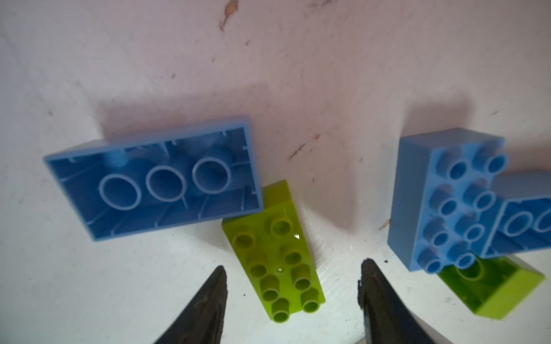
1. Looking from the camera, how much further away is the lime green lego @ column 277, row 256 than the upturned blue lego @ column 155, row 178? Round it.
Roughly 2 centimeters.
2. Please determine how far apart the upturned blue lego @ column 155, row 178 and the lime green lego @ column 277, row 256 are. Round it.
~6 centimeters
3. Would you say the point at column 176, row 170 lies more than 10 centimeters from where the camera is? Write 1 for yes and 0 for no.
0
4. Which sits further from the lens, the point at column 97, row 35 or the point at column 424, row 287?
The point at column 424, row 287 is the farther one.
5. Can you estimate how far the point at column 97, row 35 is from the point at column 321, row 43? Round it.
The distance is about 8 centimeters.
